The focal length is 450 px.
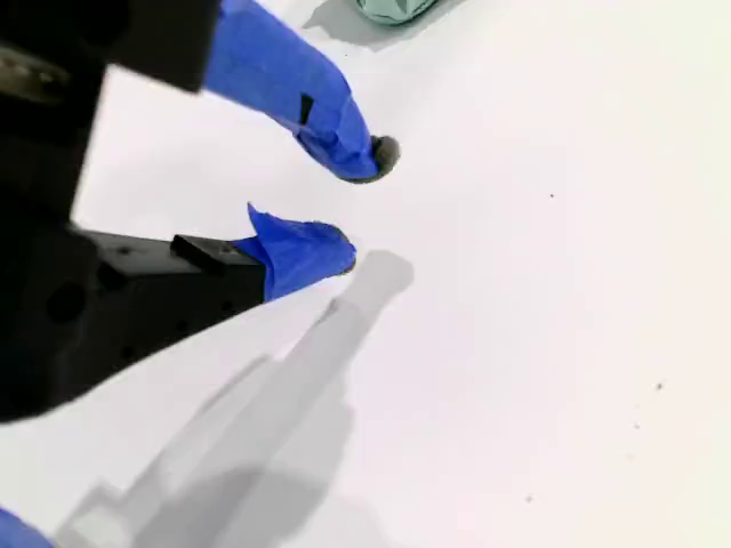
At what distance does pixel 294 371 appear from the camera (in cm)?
14.5

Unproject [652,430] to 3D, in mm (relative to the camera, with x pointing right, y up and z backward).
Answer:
(67, -36, -106)

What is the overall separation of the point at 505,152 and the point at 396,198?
3.9cm

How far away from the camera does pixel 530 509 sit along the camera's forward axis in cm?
10.8

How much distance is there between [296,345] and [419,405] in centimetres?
4.5

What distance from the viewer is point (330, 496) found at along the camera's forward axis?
0.126m

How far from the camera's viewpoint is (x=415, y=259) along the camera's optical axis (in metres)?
0.144

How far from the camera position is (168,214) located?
0.192 metres

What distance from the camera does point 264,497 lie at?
133mm

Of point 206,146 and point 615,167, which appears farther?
point 206,146

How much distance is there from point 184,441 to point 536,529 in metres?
0.110

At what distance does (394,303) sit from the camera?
0.140 m

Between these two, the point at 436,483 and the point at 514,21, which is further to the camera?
the point at 514,21

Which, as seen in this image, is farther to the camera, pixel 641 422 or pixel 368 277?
pixel 368 277

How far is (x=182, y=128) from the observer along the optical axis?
0.699ft

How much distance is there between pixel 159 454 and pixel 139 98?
0.183 meters

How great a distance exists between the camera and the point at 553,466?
4.34 inches

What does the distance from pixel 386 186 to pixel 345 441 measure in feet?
0.280

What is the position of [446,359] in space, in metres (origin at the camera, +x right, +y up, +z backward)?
(0.022, -0.023, -0.129)

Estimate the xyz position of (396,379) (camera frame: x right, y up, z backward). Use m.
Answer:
(0.008, -0.029, -0.132)
